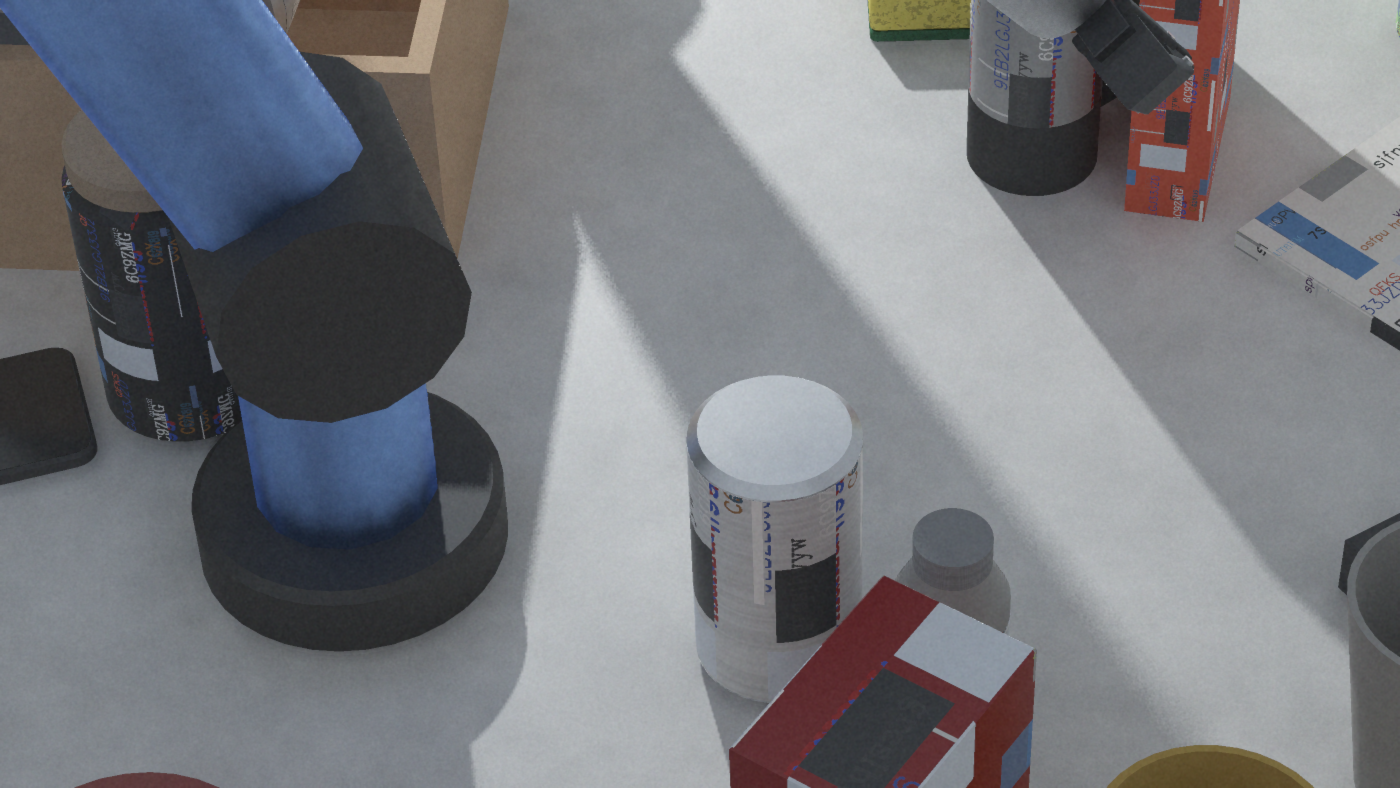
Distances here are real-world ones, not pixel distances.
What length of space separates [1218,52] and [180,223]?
0.474 meters

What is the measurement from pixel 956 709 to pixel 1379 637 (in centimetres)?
23.3

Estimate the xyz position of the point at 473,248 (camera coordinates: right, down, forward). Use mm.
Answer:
(-102, -65, 1544)

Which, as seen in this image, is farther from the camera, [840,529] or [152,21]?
[840,529]

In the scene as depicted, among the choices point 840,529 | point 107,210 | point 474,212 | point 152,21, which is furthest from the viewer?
point 474,212

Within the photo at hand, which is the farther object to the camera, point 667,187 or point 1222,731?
point 667,187

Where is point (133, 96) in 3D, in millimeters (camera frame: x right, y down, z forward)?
(-195, -102, 1184)

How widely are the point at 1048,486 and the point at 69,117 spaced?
44.7 cm

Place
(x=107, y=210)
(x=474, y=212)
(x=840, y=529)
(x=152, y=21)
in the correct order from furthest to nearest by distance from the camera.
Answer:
1. (x=474, y=212)
2. (x=107, y=210)
3. (x=840, y=529)
4. (x=152, y=21)

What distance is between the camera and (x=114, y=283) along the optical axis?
139.4cm

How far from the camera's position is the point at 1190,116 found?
1.501m

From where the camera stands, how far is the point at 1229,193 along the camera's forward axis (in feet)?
5.101

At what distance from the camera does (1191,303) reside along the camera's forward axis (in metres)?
1.504

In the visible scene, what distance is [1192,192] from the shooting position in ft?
5.021

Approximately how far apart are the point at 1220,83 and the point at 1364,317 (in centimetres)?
12.1

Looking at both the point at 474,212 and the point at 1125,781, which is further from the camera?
the point at 474,212

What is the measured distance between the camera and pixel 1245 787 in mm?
1232

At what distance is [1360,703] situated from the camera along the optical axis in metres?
1.260

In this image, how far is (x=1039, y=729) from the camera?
133.4cm

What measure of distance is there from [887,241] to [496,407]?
198 mm

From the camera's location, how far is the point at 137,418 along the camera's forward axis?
145.0 centimetres

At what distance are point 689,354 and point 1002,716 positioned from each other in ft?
1.248

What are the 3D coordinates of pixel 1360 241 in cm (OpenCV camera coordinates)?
(29.1, -6.7, 151.6)
